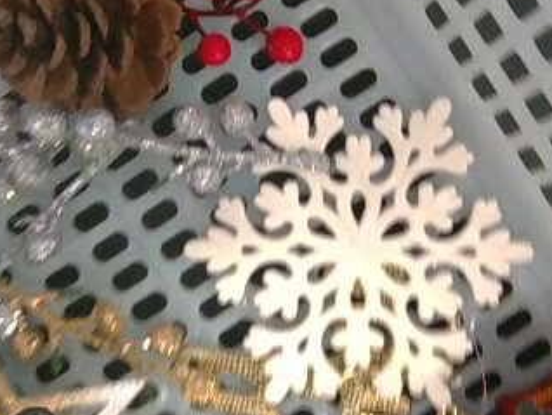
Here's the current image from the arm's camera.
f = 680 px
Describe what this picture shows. Festive decorations, including a pale snowflake, a brown pine cone, red berries and glittery silver and gold sprigs, lie in a grey-blue slotted basket.
Does the pine cone seen at (75, 30) appear closer to the camera than the white snowflake seen at (356, 245) in this picture? (yes/no) Yes
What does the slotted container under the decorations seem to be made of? It seems to be made of plastic.
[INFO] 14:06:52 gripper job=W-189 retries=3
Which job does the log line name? The log line names job W-189.
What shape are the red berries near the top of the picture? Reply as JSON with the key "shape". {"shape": "round"}
